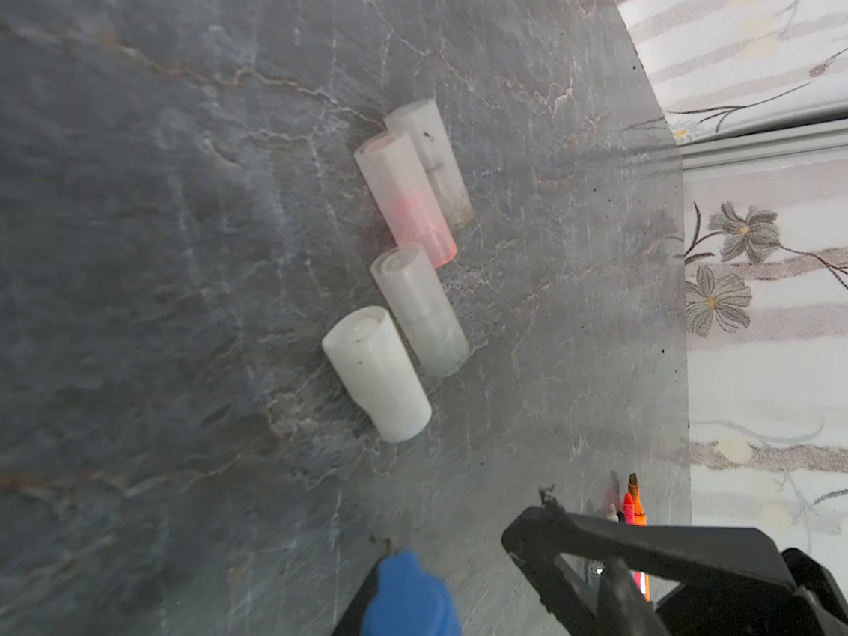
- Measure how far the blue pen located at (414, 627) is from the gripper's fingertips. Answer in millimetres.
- 28 millimeters
